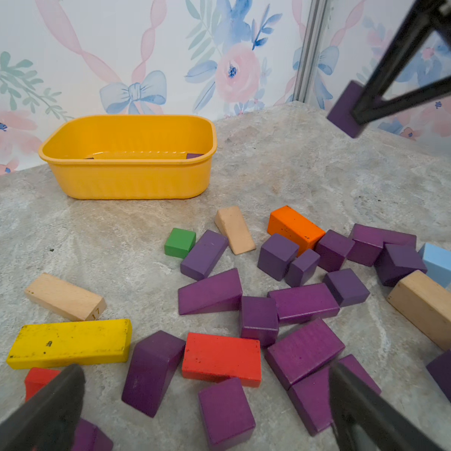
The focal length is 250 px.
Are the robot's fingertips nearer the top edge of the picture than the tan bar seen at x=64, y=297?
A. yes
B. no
B. no
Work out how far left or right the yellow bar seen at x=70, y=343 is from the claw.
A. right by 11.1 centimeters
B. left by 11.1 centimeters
B. left by 11.1 centimeters
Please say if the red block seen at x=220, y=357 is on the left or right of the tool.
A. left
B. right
B. right
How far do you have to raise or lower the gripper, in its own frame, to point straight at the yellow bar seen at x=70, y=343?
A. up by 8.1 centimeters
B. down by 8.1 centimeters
B. down by 8.1 centimeters
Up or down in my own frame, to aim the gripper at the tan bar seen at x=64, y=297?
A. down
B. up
A. down
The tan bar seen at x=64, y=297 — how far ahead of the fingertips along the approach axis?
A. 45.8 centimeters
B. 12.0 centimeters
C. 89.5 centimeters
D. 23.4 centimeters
B. 12.0 centimeters
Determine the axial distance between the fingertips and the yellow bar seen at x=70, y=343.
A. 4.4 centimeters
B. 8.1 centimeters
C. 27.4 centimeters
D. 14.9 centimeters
B. 8.1 centimeters
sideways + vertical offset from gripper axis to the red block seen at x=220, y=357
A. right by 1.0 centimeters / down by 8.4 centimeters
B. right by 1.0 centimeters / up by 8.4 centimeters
A. right by 1.0 centimeters / down by 8.4 centimeters
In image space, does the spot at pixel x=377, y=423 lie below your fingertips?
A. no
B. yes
B. yes
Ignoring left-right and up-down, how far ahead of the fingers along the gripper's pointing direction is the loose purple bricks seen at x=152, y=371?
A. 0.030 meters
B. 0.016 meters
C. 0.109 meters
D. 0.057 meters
D. 0.057 meters
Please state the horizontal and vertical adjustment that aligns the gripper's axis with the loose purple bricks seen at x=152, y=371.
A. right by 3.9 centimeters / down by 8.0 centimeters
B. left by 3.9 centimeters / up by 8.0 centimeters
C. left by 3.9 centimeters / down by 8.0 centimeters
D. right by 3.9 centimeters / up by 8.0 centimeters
C. left by 3.9 centimeters / down by 8.0 centimeters
